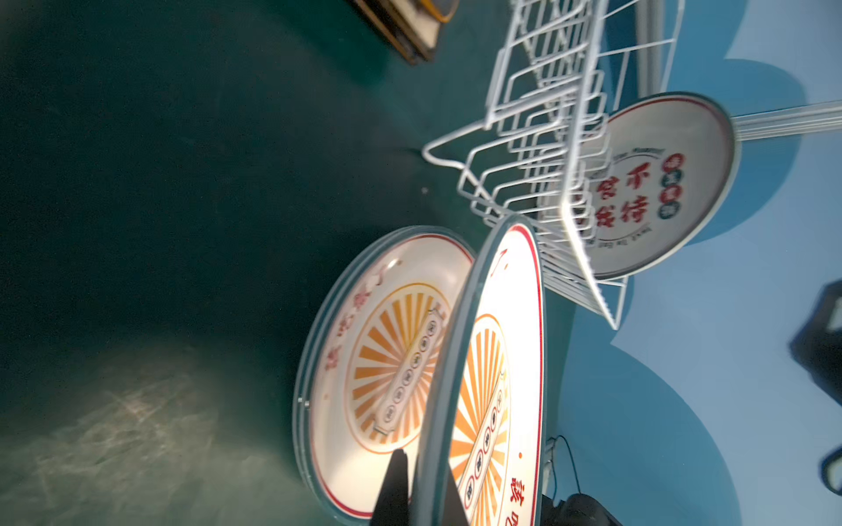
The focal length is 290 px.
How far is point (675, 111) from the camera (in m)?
0.289
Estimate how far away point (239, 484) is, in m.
0.154
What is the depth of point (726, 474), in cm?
55.6
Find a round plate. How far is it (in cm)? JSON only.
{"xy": [662, 192], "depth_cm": 29.1}
